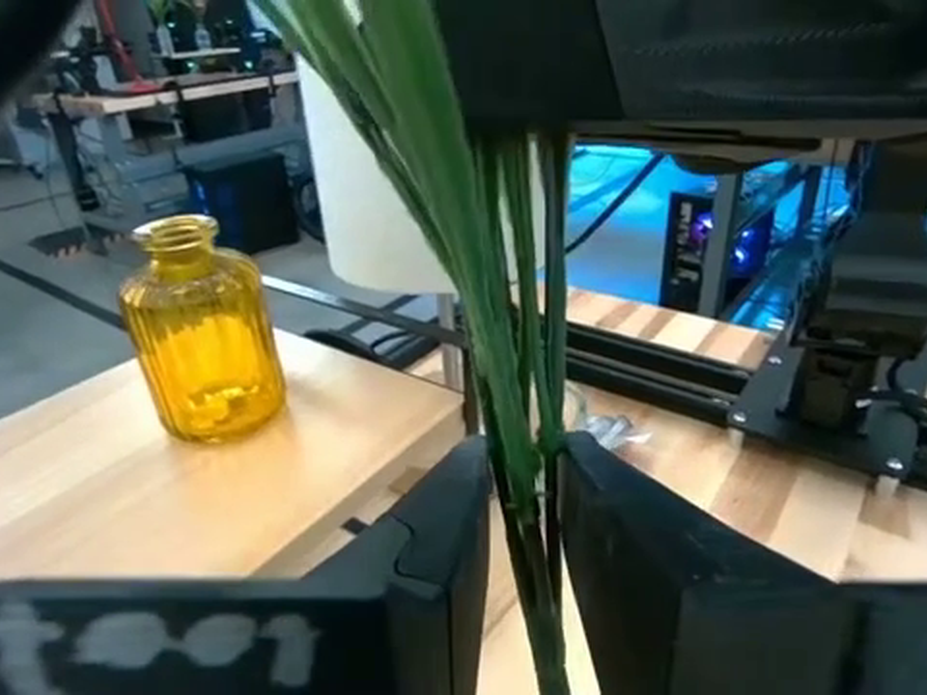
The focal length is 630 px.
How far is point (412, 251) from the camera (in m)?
0.366
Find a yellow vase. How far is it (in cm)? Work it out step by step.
Location: (190, 300)
Edges: (173, 219), (224, 439)
Span in the image = √((224 - 173)² + (439 - 219)²) = 226 px
Real span ≈ 10.1 cm
Distance = focal length × real span / span in the image = 630 × 10.1 / 226 = 28.2 cm
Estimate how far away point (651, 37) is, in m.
0.076
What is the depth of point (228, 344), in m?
0.279
